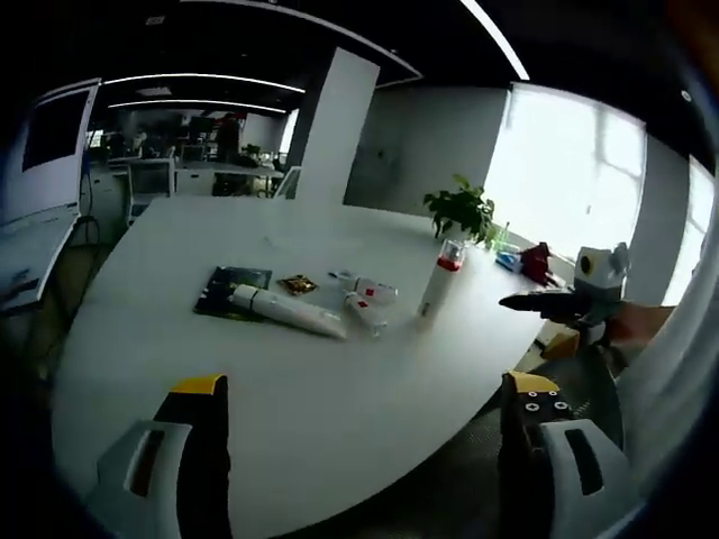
Please tell me the depth of the spot at pixel column 516, row 271 as seen from the camera. Give it in cm.
105.6
Estimate, in the real 3D scene, the distance from the spot at pixel column 533, row 191 to the spot at pixel column 392, row 311. Give it in cm.
242.6
How far from the camera would you say the spot at pixel column 425, row 212 is in cm?
295.7
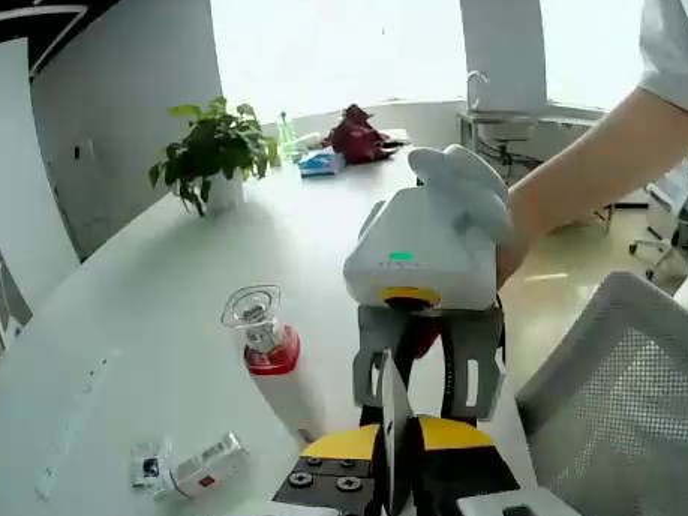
Please tell me the depth of the spot at pixel column 622, row 225 as seen from the camera. Give it in cm.
191.8
Estimate, in the real 3D scene, the distance from the spot at pixel column 438, row 128 to the spot at pixel column 376, row 312. Give it in cm.
220.2
How far from the camera would you say the spot at pixel column 438, row 128 is in cm?
206.5
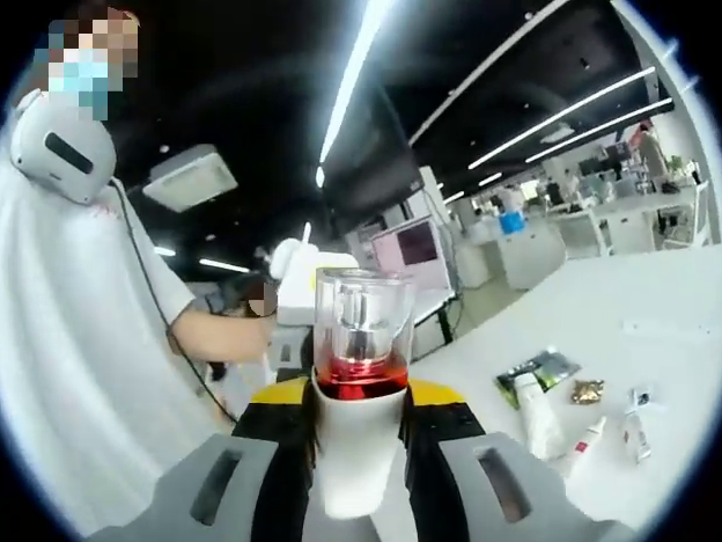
Please tell me the depth of the spot at pixel column 466, row 75 as seen from the camera. Give it in cm.
201.8
Estimate, in the real 3D scene, the distance from the spot at pixel column 466, row 75 to the spot at pixel column 228, row 249. Give it in cm.
527.6
How far from the camera would you say the spot at pixel column 380, row 116 is in cm?
54.7
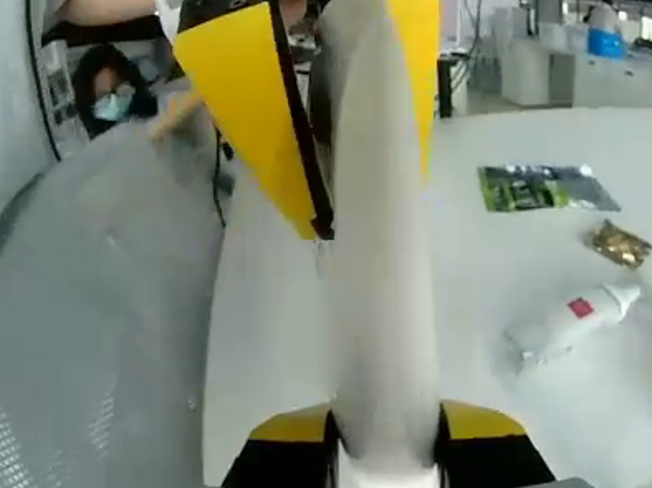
Please tell me the depth of the spot at pixel column 149, row 348 as seen from the camera. Give it in cm.
24.6
Estimate, in the real 3D scene, the distance from the spot at pixel column 513, row 129 to the spot at pixel column 445, row 295. Give it in cm.
43.9
How far from the camera would you say the spot at pixel column 437, row 439 is in cm?
8.8
